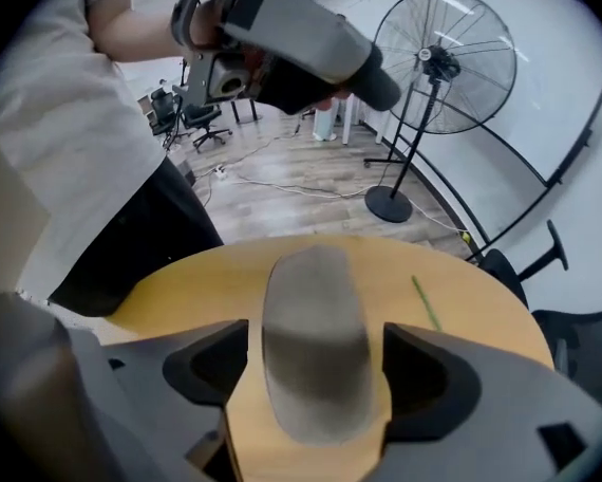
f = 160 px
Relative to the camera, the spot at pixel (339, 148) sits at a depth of 1.69 metres.
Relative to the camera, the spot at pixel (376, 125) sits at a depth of 1.81 metres.
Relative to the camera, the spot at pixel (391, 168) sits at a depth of 1.46 metres.
